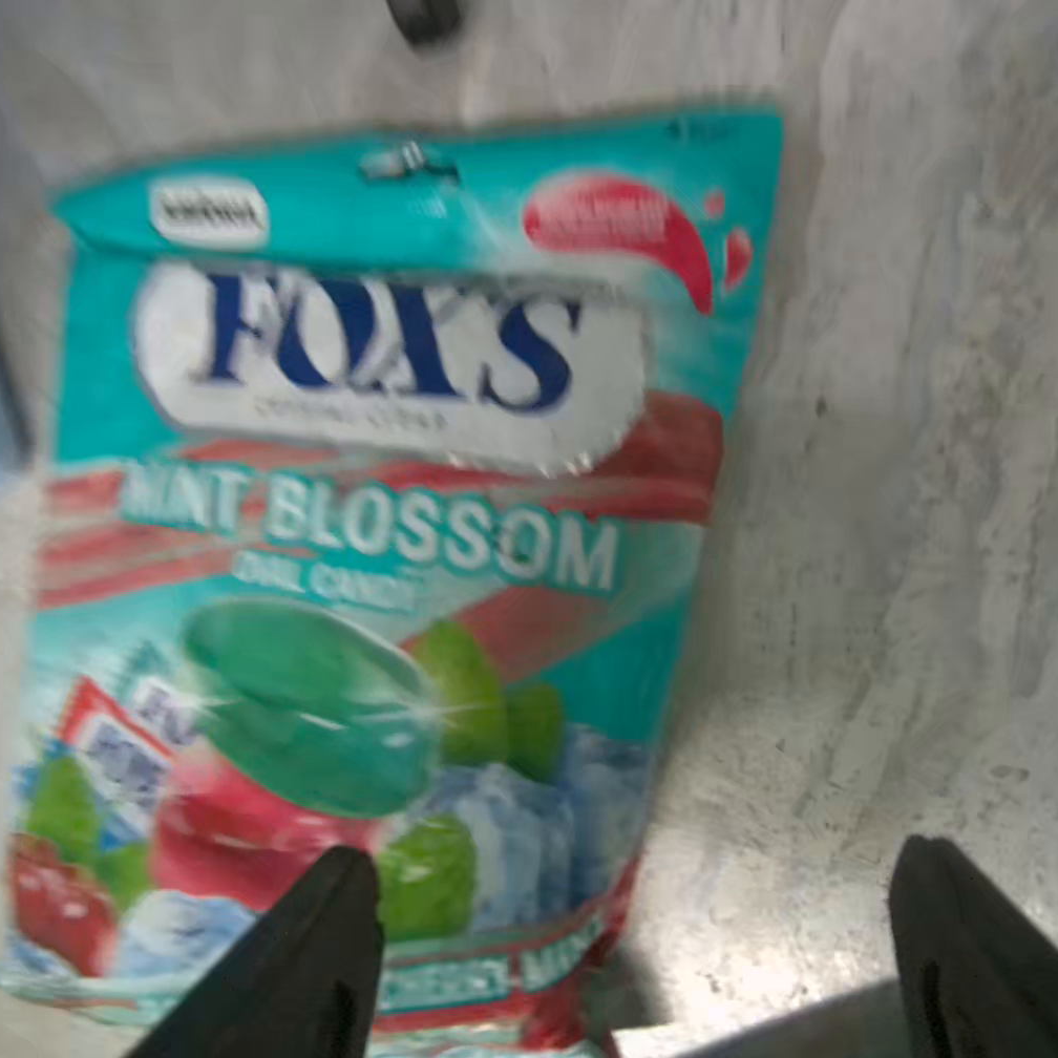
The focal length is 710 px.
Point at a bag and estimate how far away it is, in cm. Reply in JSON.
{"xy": [408, 354], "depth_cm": 12.4}
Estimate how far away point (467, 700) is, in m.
0.12
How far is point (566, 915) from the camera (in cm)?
12.3
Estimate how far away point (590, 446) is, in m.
0.12
